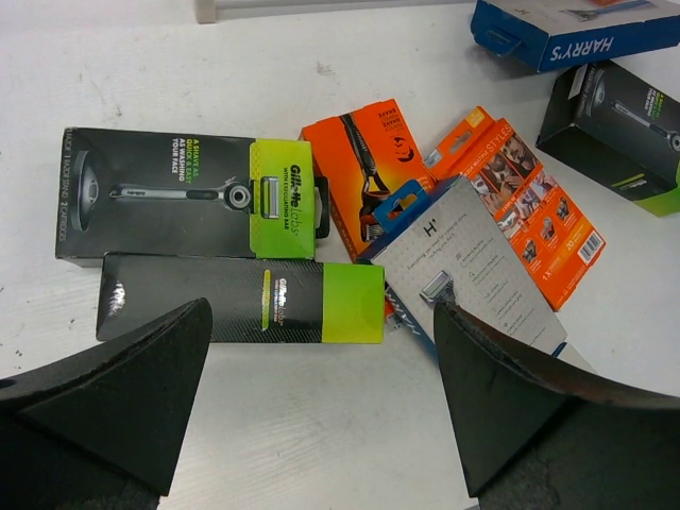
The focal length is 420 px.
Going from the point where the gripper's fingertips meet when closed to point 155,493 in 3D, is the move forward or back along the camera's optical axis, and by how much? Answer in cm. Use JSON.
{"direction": "back", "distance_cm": 4.5}

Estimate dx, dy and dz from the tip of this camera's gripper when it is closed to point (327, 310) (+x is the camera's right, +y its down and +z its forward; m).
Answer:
(-0.002, 0.017, 0.129)

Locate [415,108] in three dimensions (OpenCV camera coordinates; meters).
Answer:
(0.081, -0.155, 0.430)

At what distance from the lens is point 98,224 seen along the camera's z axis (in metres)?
0.292

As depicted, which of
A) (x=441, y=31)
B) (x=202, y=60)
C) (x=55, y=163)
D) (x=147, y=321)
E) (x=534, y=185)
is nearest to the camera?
(x=147, y=321)

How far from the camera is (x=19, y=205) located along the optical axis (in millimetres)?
331

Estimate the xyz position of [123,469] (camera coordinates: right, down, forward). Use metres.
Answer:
(-0.046, 0.045, 0.088)

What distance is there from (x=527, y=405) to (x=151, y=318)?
231mm

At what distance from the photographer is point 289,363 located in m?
0.363

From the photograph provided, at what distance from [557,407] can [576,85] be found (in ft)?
1.543

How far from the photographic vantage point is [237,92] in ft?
1.269

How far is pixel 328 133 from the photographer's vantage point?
375 millimetres

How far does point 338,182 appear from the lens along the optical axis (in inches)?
14.58

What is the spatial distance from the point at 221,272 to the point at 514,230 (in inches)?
11.00

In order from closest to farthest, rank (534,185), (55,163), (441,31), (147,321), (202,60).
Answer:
(147,321) < (55,163) < (202,60) < (534,185) < (441,31)

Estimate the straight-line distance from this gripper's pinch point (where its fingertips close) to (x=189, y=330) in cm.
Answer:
4.6

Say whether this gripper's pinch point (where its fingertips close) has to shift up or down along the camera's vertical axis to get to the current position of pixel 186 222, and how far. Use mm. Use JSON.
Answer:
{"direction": "up", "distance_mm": 44}

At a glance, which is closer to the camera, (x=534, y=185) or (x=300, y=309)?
(x=300, y=309)

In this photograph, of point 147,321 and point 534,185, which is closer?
point 147,321

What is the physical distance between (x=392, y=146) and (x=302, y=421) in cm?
26.0

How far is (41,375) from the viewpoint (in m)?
0.081

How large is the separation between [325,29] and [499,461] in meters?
0.431

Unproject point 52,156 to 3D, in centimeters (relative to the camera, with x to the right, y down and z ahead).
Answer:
(-23.6, -8.5, 34.2)

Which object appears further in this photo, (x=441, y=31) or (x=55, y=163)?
(x=441, y=31)

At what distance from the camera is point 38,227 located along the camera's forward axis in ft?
1.089

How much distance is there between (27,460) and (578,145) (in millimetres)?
496

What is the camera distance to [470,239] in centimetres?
35.0
